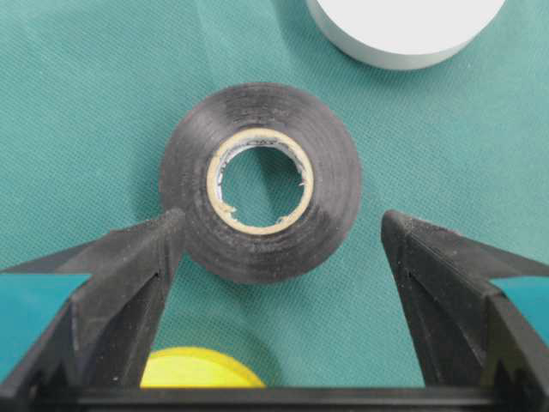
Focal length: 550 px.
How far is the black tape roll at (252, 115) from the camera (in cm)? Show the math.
True size ≈ 6.9 cm
Opposite edges: (214, 94), (310, 269)
Size in the image = √((310 - 214)² + (269 - 94)²) = 200 px
Distance from the camera = focal length · true size / size in the image = 550 · 6.9 / 200 = 19.0 cm
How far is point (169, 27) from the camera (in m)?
0.212
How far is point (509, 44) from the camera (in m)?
0.211
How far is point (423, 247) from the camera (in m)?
0.119
